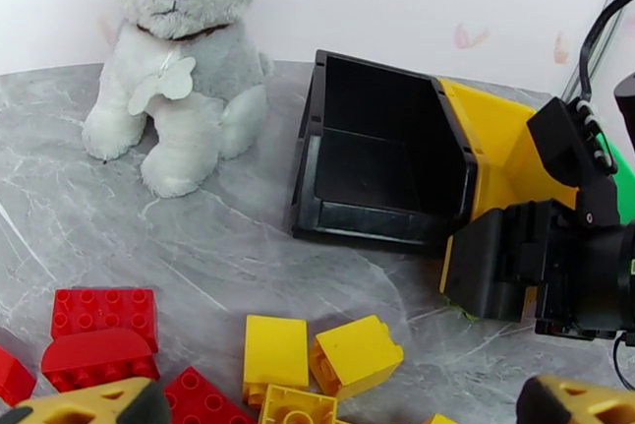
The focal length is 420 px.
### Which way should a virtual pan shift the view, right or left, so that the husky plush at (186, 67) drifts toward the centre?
left

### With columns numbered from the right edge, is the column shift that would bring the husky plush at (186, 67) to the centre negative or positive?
negative

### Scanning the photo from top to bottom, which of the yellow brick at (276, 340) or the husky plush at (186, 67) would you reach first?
the husky plush

